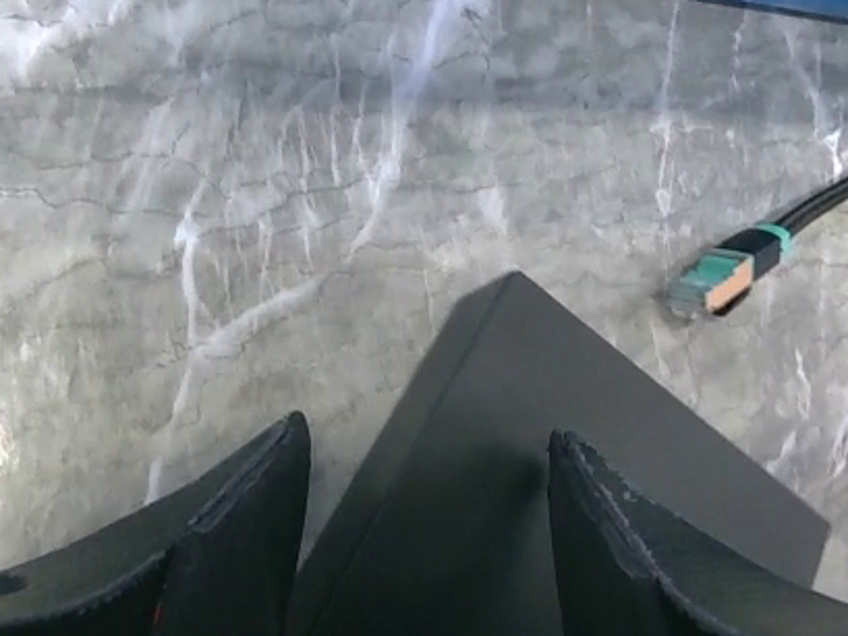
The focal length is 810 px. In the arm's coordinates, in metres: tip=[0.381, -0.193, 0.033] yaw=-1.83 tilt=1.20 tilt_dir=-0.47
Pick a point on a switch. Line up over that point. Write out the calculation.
Switch: at (506, 409)
Spot straight below the gripper: (429, 445)
Offset right in the image ≈ 0.013 m
Offset up in the image ≈ 0.008 m
Image right, in the arm's axes = (cos(yaw), sin(yaw)) = (cos(-1.83), sin(-1.83)) = (-0.256, -0.967)
Image up, in the arm's axes = (-sin(yaw), cos(yaw)) = (0.967, -0.256)
Move = offset right × image right + offset up × image up = 0.013 × (-0.256, -0.967) + 0.008 × (0.967, -0.256) = (0.004, -0.015) m
Target = tip + move = (0.381, -0.193) + (0.004, -0.015) = (0.385, -0.208) m
Length of the move = √(0.004² + (-0.015)²) = 0.016 m
Lined up before moving (within 0.02 m)? 0.016 < 0.02, so yes
